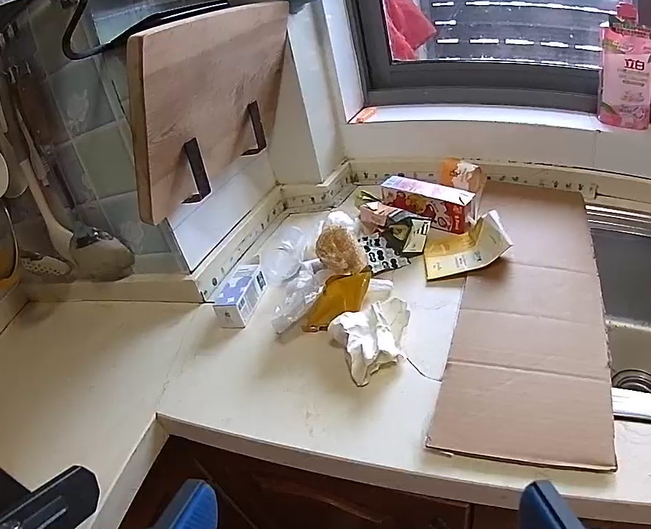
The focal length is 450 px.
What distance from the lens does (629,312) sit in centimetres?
62.8

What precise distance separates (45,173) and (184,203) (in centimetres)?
21.6

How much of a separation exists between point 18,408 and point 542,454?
2.194ft

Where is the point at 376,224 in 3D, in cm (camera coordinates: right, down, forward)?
(6.9, -5.5, 60.6)

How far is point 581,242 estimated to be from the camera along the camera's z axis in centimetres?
52.8

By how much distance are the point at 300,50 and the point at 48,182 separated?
1.361 ft

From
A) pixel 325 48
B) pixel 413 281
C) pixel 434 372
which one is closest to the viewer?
pixel 434 372

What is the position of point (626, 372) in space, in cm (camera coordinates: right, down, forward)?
(48.2, 15.1, 57.5)

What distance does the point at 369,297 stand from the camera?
0.524 metres

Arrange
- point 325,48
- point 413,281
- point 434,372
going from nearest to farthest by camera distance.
point 434,372 → point 413,281 → point 325,48

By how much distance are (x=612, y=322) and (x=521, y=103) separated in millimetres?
428

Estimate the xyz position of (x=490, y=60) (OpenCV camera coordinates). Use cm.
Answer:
(29.8, -41.1, 75.3)

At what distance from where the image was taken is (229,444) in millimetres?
413

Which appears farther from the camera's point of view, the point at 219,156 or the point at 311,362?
the point at 219,156

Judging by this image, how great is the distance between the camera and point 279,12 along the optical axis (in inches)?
21.93

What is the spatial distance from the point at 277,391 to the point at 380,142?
507mm

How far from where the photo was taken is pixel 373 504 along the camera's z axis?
39.5cm

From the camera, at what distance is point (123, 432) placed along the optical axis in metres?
0.431

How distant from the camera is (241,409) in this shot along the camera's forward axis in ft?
1.387

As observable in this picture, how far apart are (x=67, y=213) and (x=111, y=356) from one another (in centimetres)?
21.6

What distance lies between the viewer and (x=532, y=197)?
2.115 feet

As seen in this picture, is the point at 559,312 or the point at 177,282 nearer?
the point at 559,312

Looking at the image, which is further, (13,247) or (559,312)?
(13,247)
